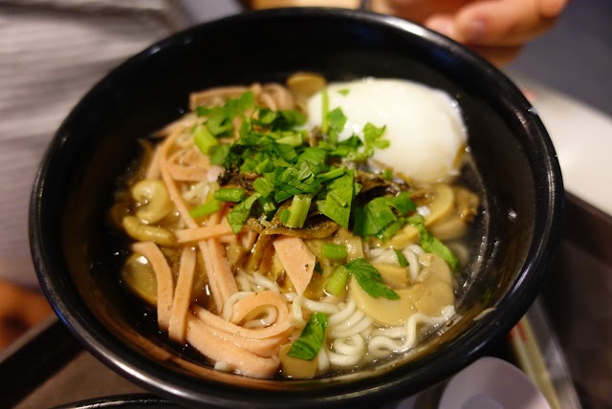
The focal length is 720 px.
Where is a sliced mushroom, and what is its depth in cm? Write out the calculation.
Position in the image: (411, 296)
Opposite edges: (362, 311), (451, 280)
Apparent size = √((451 − 362)² + (311 − 280)²) = 94 px
Physical size ≈ 3.2 cm
Depth = focal length × physical size / apparent size = 720 × 3.2 / 94 = 24.5 cm
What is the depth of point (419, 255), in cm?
25.4
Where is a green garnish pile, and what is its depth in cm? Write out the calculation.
Position in the image: (306, 187)
Opposite edges: (199, 107), (455, 269)
Apparent size = √((455 − 199)² + (269 − 107)²) = 303 px
Physical size ≈ 10.8 cm
Depth = focal length × physical size / apparent size = 720 × 10.8 / 303 = 25.7 cm
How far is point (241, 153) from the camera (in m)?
0.266
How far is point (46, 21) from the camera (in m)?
0.331
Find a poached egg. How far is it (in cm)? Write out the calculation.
Position in the image: (403, 120)
Opposite edges: (318, 92), (462, 151)
Apparent size = √((462 − 318)² + (151 − 92)²) = 156 px
Physical size ≈ 6.2 cm
Depth = focal length × physical size / apparent size = 720 × 6.2 / 156 = 28.6 cm
